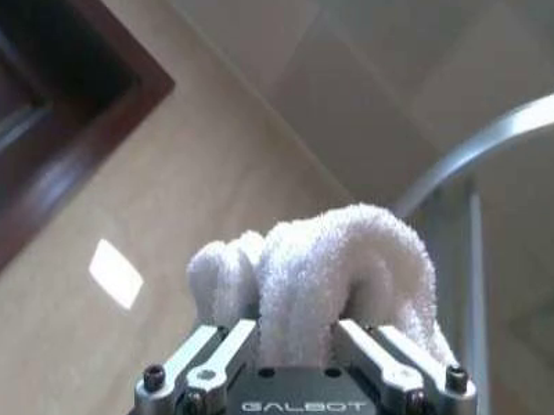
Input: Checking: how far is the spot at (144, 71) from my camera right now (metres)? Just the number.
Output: 1.11
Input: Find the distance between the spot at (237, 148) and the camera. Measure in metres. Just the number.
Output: 1.20
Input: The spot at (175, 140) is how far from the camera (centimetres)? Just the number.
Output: 108
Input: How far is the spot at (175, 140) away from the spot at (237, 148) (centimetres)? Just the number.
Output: 18
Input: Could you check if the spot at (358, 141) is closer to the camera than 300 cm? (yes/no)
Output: Yes
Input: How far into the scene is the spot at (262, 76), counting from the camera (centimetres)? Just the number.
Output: 130
